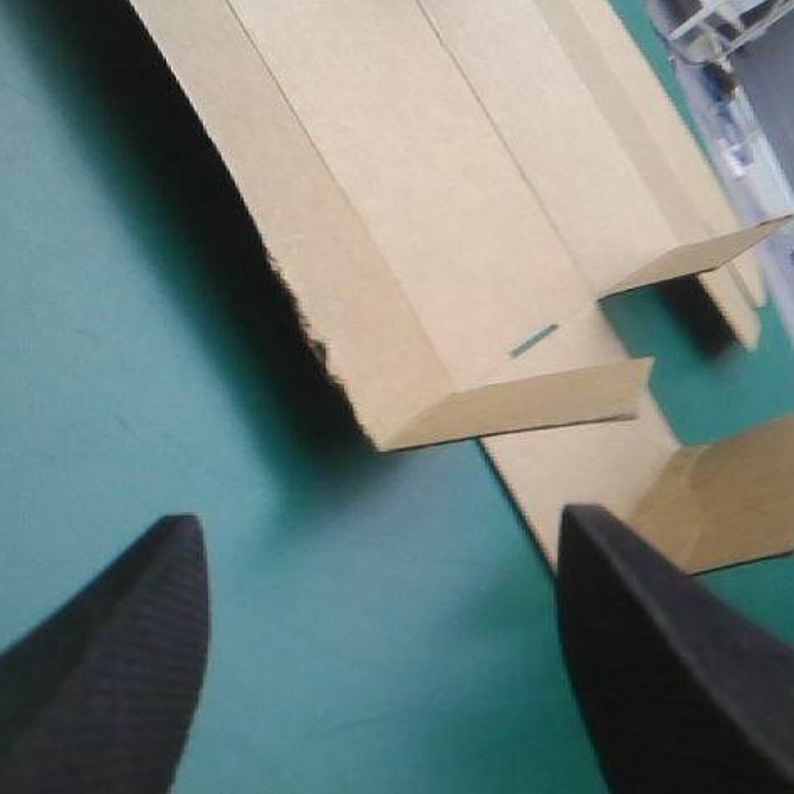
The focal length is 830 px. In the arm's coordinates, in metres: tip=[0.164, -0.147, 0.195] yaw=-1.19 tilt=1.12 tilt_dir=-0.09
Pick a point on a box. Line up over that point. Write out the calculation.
Box: pixel (398, 207)
Going straight down, the gripper lands at: (11, 706)
Offset right in the picture ≈ 0.118 m
Offset up in the picture ≈ 0.216 m
Picture right, in the arm's axes = (cos(yaw), sin(yaw)) = (cos(-1.19), sin(-1.19)) = (0.372, -0.928)
Picture up, in the arm's axes = (-sin(yaw), cos(yaw)) = (0.928, 0.372)
Move = offset right × picture right + offset up × picture up = 0.118 × (0.372, -0.928) + 0.216 × (0.928, 0.372) = (0.244, -0.029) m
Goal = tip + move = (0.164, -0.147) + (0.244, -0.029) = (0.408, -0.176) m
Distance to move = √(0.244² + (-0.029)²) = 0.246 m
Lined up before moving (within 0.02 m)? 0.246 ≥ 0.02, so no
